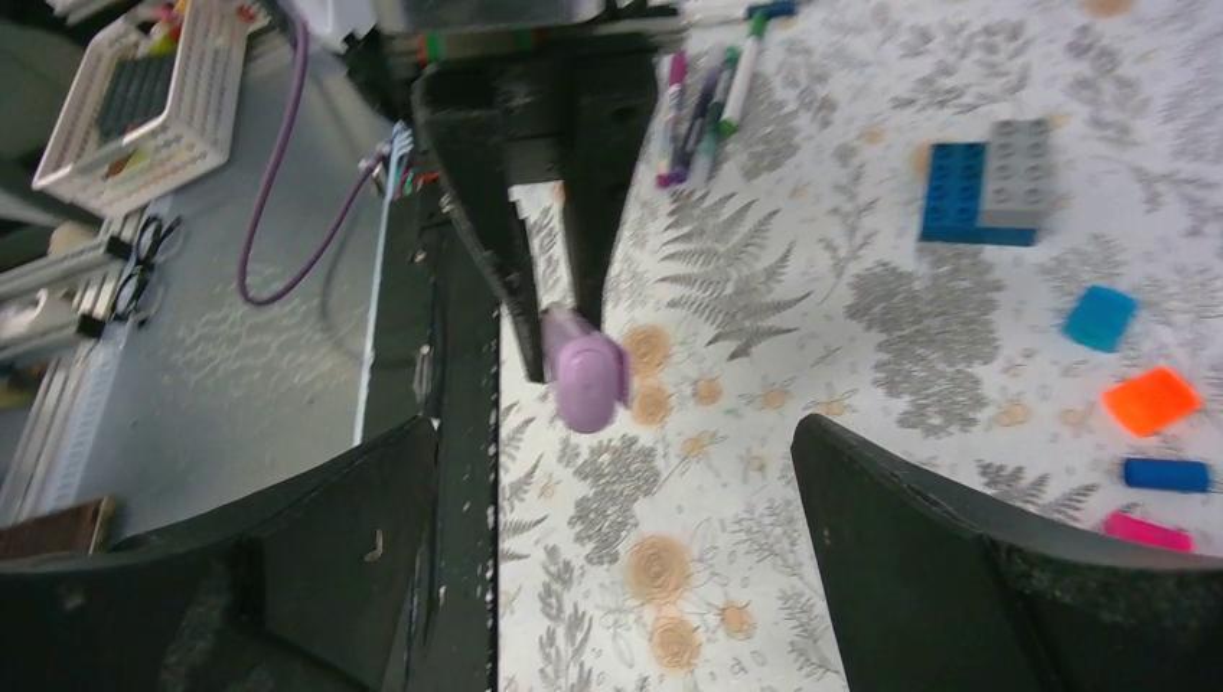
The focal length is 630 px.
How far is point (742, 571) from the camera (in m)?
0.359
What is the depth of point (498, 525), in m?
0.428
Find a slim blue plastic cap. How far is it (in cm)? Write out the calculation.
Pixel: (1098, 323)
Edge pixels: (1086, 345), (1113, 290)
Apparent size = sqrt((1113 - 1086)**2 + (345 - 290)**2) = 61 px
Physical size ~ 3.3 cm
Distance = focal length * physical size / apparent size = 630 * 3.3 / 61 = 34.1 cm
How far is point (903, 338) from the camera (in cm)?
38.0
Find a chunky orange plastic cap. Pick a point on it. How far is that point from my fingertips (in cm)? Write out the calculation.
Where the fingertips would meet: pixel (614, 430), depth ~ 14.9 cm
Chunky orange plastic cap: pixel (1148, 402), depth ~ 31.3 cm
Forward = object depth - fingertip depth = 31.3 - 14.9 = 16.4 cm
Right of the fingertips ~ 27.0 cm
Down from the fingertips ~ 0.7 cm
Total distance = sqrt(forward**2 + right**2 + down**2) = sqrt(16.4**2 + 27.0**2 + 0.7**2) = 31.6 cm
